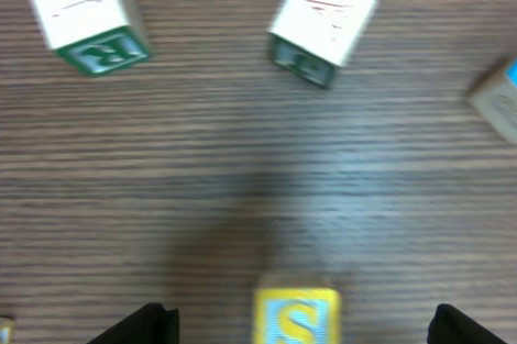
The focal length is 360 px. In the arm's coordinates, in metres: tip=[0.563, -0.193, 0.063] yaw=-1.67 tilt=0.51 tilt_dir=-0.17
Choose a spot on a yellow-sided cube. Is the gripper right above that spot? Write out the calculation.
Yellow-sided cube: at (297, 301)
Going straight down, the gripper lands at: (283, 297)
Gap right in the image ≈ 0.005 m
Gap up in the image ≈ -0.001 m
Image right, in the arm's axes = (cos(yaw), sin(yaw)) = (cos(-1.67), sin(-1.67)) = (-0.099, -0.995)
Image up, in the arm's axes = (-sin(yaw), cos(yaw)) = (0.995, -0.099)
Move = gap right · image right + gap up · image up = 0.005 · (-0.099, -0.995) + (-0.001) · (0.995, -0.099) = (-0.001, -0.005) m
Target = tip + move = (0.563, -0.193) + (-0.001, -0.005) = (0.562, -0.198) m
Length of the move = √((-0.001)² + (-0.005)²) = 0.005 m
Lined up (within 0.02 m)? 0.005 < 0.02, so yes
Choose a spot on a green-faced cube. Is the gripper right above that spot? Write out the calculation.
Green-faced cube: at (317, 26)
Going straight down, the gripper lands at: (283, 297)
Gap right in the image ≈ 0.011 m
Gap up in the image ≈ 0.100 m
Image right, in the arm's axes = (cos(yaw), sin(yaw)) = (cos(-1.67), sin(-1.67)) = (-0.099, -0.995)
Image up, in the arm's axes = (-sin(yaw), cos(yaw)) = (0.995, -0.099)
Move = gap right · image right + gap up · image up = 0.011 · (-0.099, -0.995) + 0.100 · (0.995, -0.099) = (0.098, -0.021) m
Target = tip + move = (0.563, -0.193) + (0.098, -0.021) = (0.661, -0.214) m
Length of the move = √(0.098² + (-0.021)²) = 0.100 m
Lined up (within 0.02 m)? 0.100 ≥ 0.02, so no
